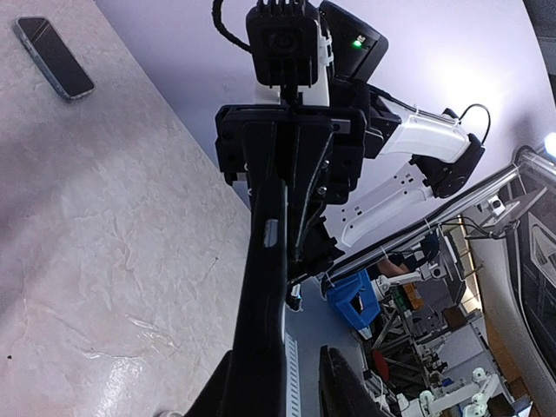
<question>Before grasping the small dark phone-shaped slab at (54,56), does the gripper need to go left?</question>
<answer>yes</answer>
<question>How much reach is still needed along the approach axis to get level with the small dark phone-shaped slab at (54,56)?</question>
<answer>Along the gripper's pointing direction, the small dark phone-shaped slab at (54,56) lies ahead of the fingertips by 0.281 m.</answer>
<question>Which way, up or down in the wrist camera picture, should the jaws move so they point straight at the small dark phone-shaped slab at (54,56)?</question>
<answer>As shown by the wrist cam, the gripper reaches the small dark phone-shaped slab at (54,56) in aim by moving up.</answer>
